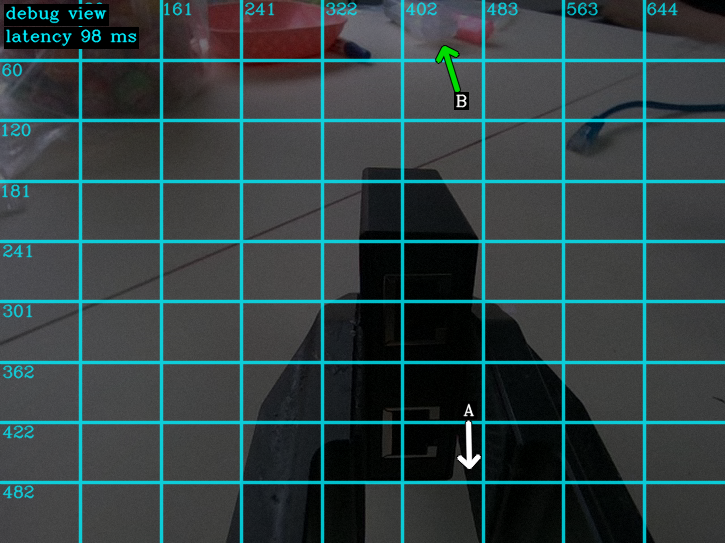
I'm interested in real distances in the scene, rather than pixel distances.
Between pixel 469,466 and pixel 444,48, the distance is 18.4 in.
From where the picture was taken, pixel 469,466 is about 2.9 in away.
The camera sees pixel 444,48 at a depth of 17.8 in.
